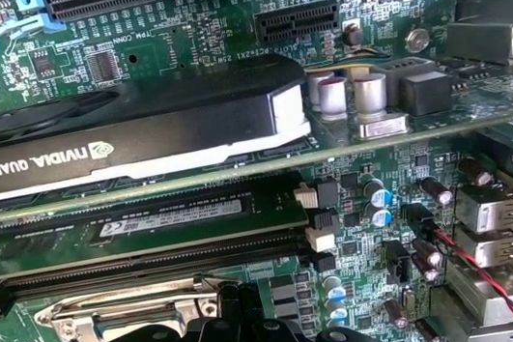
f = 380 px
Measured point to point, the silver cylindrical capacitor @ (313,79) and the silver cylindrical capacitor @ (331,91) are 11 millimeters apart.
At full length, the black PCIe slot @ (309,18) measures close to 26 millimeters.
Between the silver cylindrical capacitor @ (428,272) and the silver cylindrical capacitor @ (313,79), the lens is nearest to the silver cylindrical capacitor @ (313,79).
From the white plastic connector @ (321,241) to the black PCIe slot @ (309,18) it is 79 millimeters.
